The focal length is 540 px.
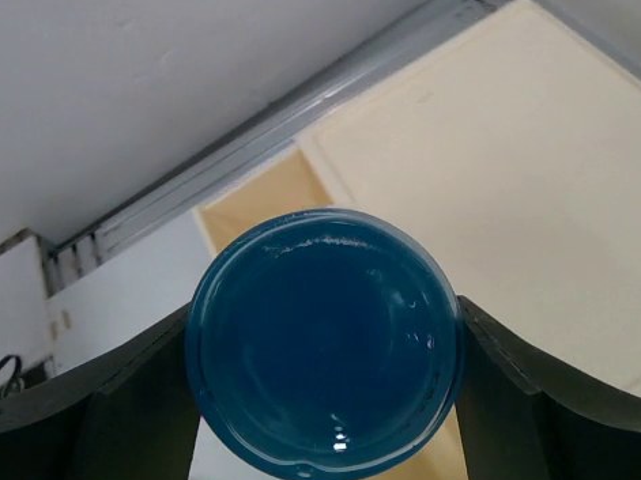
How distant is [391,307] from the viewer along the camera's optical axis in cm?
12.0

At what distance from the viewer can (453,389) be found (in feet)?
0.40

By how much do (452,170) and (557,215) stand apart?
59 millimetres

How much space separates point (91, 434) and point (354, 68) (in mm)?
685

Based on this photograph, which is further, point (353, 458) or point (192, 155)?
point (192, 155)

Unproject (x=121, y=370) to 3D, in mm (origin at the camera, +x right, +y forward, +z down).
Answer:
(-35, 97, 23)

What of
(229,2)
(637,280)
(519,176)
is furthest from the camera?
(229,2)

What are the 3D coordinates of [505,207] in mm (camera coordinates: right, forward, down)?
(92, 261, -16)

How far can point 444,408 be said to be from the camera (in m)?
0.12

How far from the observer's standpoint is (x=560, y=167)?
0.857ft

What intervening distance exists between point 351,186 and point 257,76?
1.613 feet

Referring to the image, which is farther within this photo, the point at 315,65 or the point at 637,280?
the point at 315,65

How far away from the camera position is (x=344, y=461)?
12.0cm

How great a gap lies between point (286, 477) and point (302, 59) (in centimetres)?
70.1

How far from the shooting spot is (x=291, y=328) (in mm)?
121

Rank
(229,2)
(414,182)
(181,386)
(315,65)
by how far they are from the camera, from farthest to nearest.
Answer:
(315,65) → (229,2) → (414,182) → (181,386)

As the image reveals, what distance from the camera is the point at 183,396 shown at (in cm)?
12.0

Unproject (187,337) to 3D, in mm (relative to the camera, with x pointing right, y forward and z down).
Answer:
(-30, 122, 22)

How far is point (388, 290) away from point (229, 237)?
0.806ft

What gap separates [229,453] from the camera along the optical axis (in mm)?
505

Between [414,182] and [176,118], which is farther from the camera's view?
[176,118]

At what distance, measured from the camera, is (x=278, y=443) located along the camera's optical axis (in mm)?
120

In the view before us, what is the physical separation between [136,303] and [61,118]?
24.7 cm
